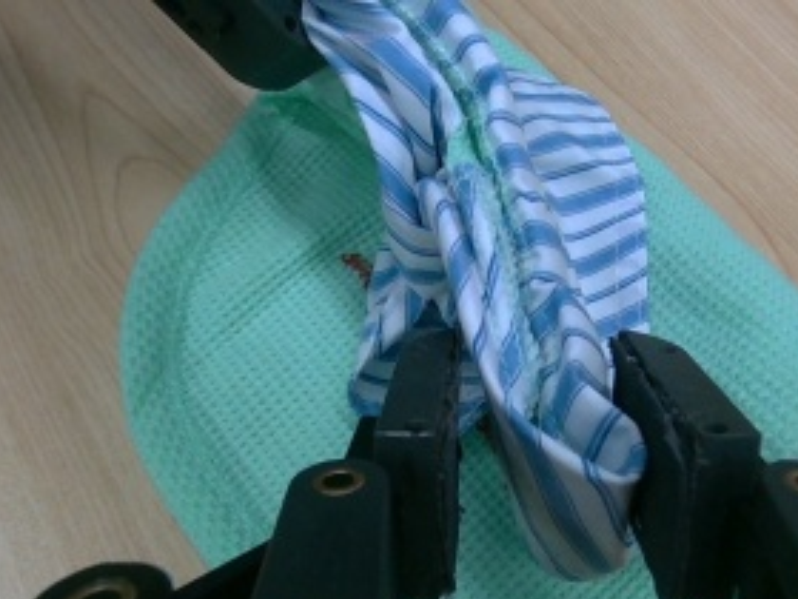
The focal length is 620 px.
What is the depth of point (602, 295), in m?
0.10
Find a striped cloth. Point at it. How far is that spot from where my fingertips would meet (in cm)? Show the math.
Where the fingertips would meet: pixel (532, 377), depth ~ 11.2 cm
Striped cloth: pixel (511, 260), depth ~ 9.3 cm
Ahead = object depth - fingertip depth = 9.3 - 11.2 = -1.9 cm
Right of the fingertips ~ -0.5 cm
Down from the fingertips ~ -1.9 cm
Distance = sqrt(ahead**2 + right**2 + down**2) = sqrt((-1.9)**2 + (-0.5)**2 + (-1.9)**2) = 2.7 cm
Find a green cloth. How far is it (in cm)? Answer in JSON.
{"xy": [243, 309], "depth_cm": 15.0}
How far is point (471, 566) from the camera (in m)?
0.13
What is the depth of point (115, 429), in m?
0.14
